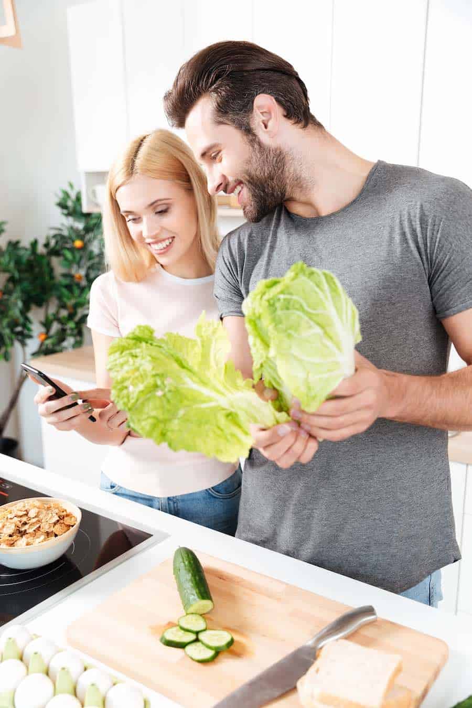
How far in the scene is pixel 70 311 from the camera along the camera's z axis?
139 inches

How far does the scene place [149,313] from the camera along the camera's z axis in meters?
1.65

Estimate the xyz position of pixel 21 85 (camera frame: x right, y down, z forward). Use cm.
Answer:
(-122, -153, 354)

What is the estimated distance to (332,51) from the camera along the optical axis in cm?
217

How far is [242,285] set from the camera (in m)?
1.35

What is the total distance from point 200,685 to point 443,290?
2.50 feet

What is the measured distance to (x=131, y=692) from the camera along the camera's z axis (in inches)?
32.1

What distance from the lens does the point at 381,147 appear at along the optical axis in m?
2.18

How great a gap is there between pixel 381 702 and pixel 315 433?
0.34m

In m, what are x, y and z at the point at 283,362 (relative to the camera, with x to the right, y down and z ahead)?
(0.06, 0.01, 0.77)

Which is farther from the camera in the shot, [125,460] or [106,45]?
[106,45]

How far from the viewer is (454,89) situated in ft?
6.55

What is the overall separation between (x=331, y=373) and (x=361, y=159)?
0.68 m

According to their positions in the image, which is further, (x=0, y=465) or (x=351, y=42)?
(x=351, y=42)

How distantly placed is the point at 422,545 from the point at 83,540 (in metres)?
0.69

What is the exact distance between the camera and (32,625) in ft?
3.33

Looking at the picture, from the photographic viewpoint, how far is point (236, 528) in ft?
5.27

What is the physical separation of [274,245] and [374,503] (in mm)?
567

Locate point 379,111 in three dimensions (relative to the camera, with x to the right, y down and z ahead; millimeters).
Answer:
(494, -836, 2143)

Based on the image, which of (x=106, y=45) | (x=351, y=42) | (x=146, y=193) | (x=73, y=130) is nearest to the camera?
(x=146, y=193)

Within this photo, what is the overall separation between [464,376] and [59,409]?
2.74ft

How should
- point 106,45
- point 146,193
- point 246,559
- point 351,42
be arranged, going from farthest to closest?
point 106,45, point 351,42, point 146,193, point 246,559

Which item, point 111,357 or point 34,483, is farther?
point 34,483
